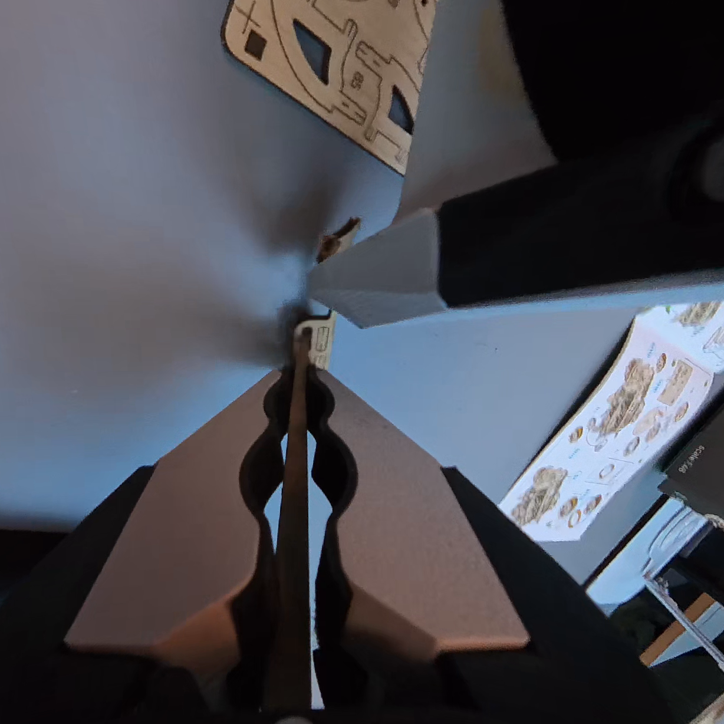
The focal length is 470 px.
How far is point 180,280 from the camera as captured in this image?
124mm

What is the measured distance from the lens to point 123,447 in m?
0.134

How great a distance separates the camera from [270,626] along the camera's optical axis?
0.242ft

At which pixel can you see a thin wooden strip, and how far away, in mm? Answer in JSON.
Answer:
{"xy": [294, 526], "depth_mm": 99}

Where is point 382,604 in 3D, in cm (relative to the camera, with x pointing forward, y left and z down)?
(6.6, -0.2, 3.6)

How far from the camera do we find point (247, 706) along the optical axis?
7.9cm

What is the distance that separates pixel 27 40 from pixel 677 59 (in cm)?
10.4

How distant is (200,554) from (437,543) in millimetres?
39

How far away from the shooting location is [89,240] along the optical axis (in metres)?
0.108

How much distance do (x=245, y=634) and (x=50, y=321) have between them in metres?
0.090

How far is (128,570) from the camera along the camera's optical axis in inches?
2.62

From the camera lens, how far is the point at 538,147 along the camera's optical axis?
7.1 cm

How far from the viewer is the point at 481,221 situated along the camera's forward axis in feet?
0.217

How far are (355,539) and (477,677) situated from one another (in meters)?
0.027

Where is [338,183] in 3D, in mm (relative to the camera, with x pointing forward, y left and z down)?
(139, 8, -48)
